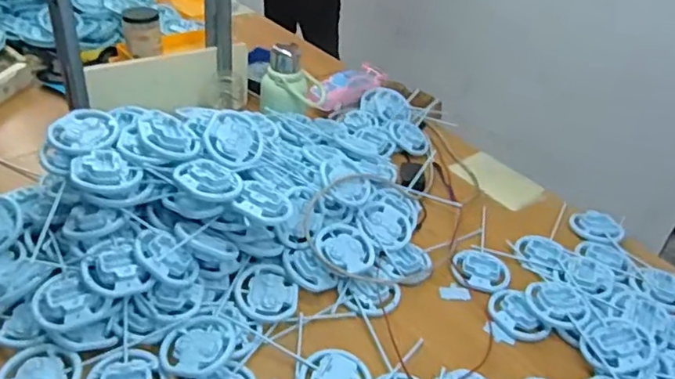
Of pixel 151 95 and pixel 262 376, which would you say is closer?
pixel 262 376

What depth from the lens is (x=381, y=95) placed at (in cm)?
146.7

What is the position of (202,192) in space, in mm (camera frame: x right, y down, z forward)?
(-205, 4, 859)

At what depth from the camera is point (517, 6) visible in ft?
8.38

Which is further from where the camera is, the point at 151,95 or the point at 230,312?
the point at 151,95

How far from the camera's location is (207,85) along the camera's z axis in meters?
1.43

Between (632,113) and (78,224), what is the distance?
2166mm

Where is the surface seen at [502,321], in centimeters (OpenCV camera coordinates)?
(27.8, 22.2, 95.4)

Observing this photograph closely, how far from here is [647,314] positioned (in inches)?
38.22

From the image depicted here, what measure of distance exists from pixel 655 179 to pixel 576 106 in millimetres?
478

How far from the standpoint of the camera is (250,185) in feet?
2.96

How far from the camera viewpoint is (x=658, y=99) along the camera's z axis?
218.5 centimetres

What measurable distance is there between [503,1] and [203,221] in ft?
7.04

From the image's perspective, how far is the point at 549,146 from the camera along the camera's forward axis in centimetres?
264.7

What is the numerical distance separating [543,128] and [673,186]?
653mm

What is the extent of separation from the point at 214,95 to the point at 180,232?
2.000ft

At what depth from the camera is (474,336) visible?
0.95 metres

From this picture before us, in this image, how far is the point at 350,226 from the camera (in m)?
1.03

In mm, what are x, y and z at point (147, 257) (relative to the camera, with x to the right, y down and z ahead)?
(-277, 99, 825)

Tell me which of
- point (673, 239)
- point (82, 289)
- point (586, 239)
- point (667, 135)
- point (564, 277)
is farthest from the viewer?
point (673, 239)

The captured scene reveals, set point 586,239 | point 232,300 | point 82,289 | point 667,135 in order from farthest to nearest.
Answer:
point 667,135, point 586,239, point 232,300, point 82,289

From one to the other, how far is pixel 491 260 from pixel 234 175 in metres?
0.50
